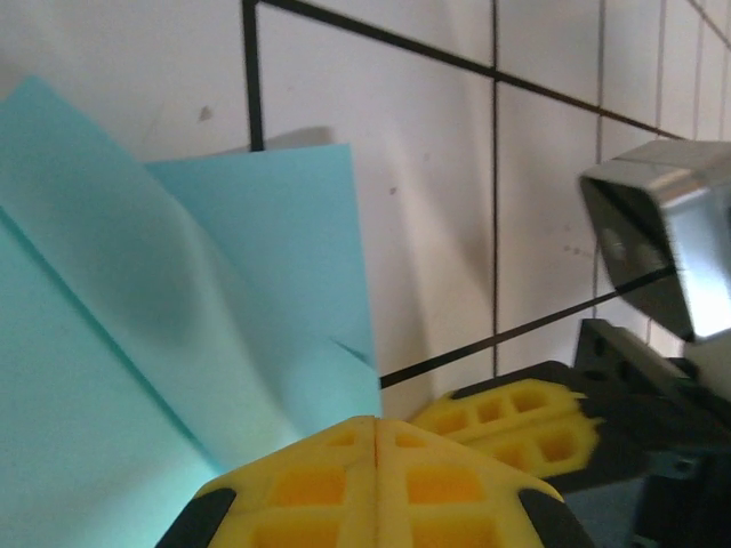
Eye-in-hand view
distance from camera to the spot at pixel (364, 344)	0.130 metres
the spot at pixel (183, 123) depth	0.091 metres
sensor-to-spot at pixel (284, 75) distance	0.106 metres
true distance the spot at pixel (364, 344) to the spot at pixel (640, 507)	0.076 metres
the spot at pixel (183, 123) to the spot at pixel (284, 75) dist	0.029 metres
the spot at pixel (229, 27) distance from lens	0.096 metres
